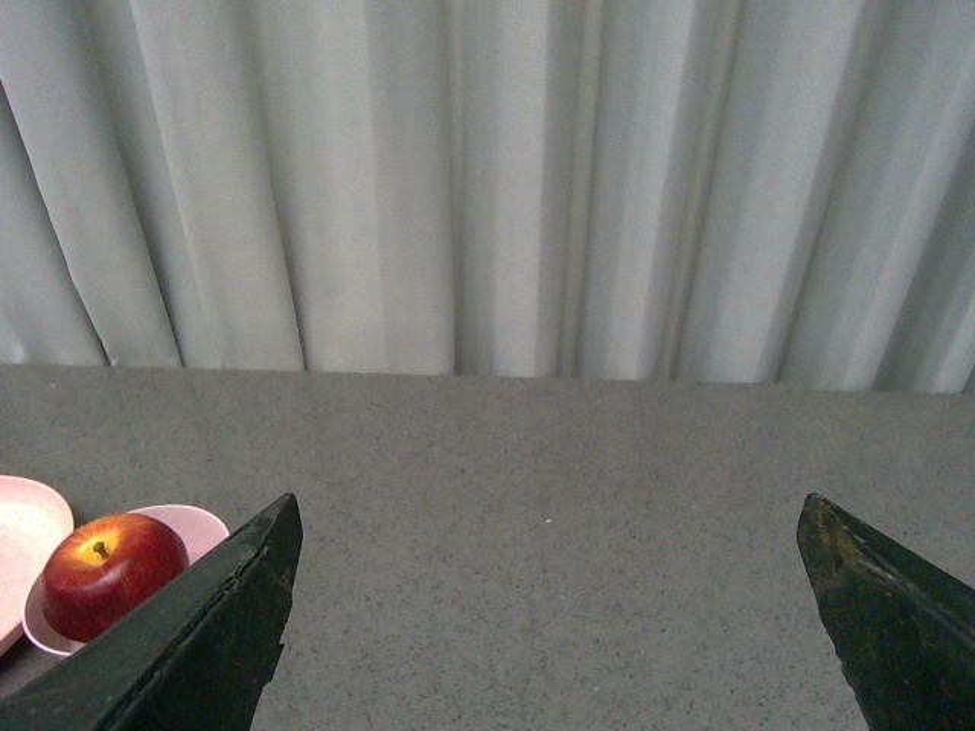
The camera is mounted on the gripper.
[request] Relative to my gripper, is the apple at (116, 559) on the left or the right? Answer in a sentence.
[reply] Measured against the claw, the apple at (116, 559) lies left.
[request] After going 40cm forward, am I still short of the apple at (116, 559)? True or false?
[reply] False
